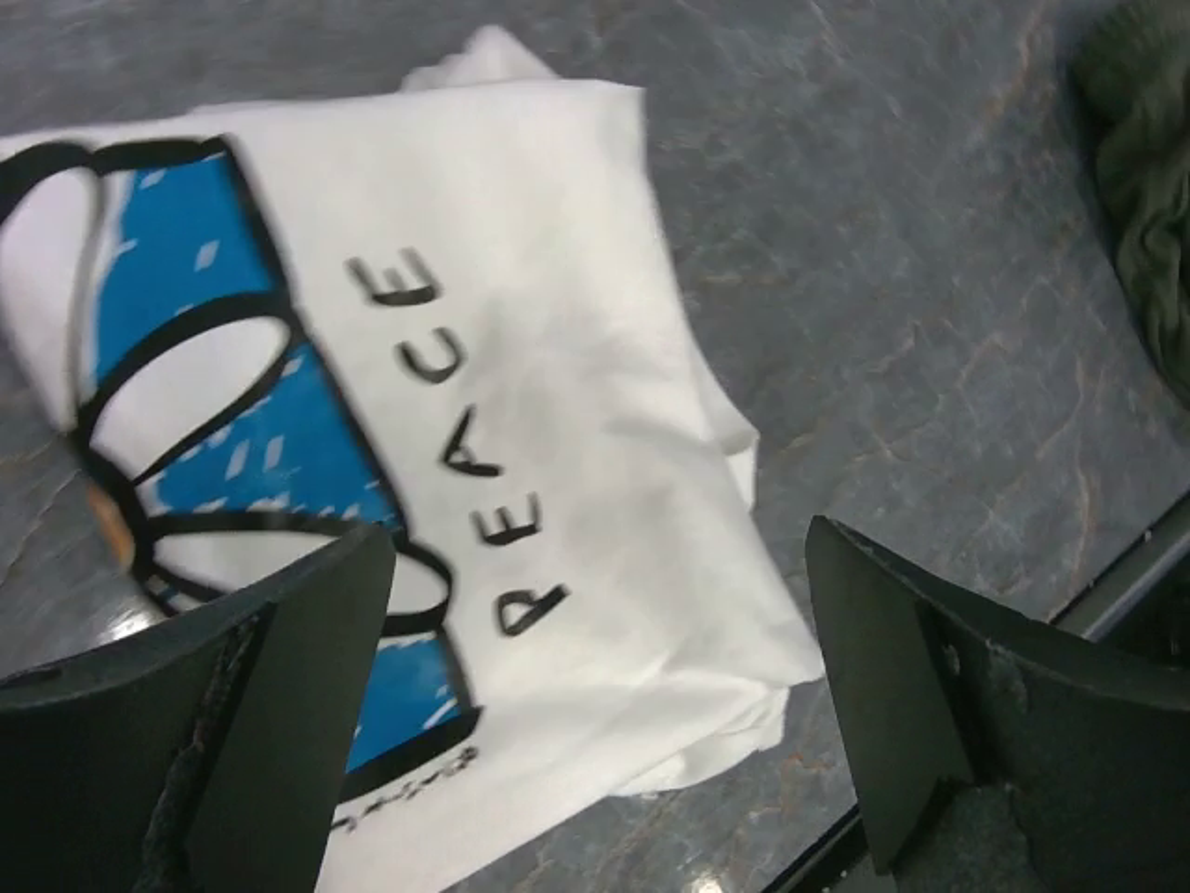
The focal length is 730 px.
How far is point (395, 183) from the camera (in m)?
0.244
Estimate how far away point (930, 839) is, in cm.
9.4
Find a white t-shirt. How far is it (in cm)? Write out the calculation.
Pixel: (300, 320)
Opposite edges: (286, 102), (534, 833)
Span in pixels = √((534 - 286)² + (833 - 102)²) = 772 px
Actual span ≈ 24.9 cm
Depth = focal length · actual span / span in pixels = 730 · 24.9 / 772 = 23.5 cm
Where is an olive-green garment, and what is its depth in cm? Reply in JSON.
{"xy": [1135, 60], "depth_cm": 41.9}
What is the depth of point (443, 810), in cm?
22.2
